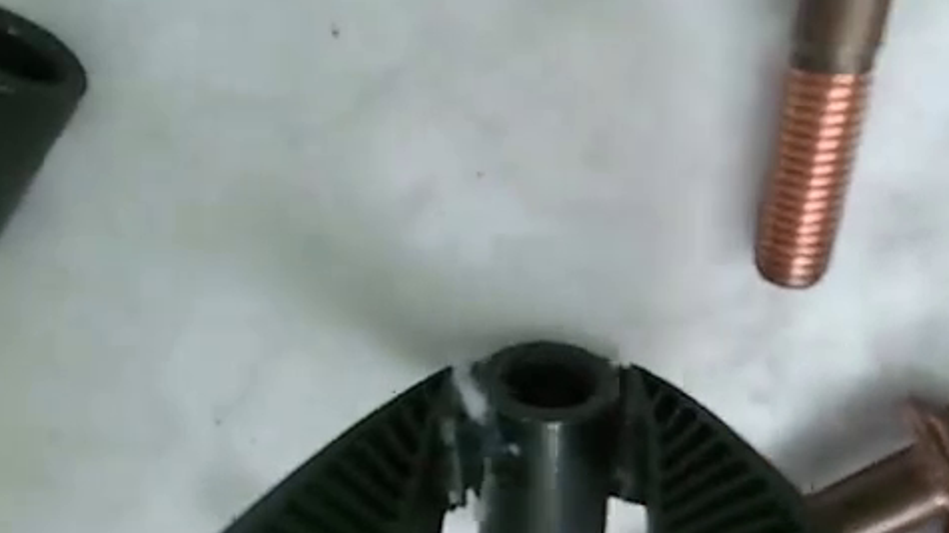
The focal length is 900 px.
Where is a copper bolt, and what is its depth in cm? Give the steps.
Location: (842, 48)
Edges: (795, 21), (879, 41)
Apparent size = sqrt((879 - 795)^2 + (41 - 21)^2) = 86 px
True size ≈ 1.0 cm
Distance from the camera = focal length * true size / apparent size = 900 * 1.0 / 86 = 10.5 cm
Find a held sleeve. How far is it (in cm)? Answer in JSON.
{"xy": [544, 516], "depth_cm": 12.3}
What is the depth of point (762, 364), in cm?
13.8
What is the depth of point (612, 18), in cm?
11.6
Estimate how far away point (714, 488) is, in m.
0.104
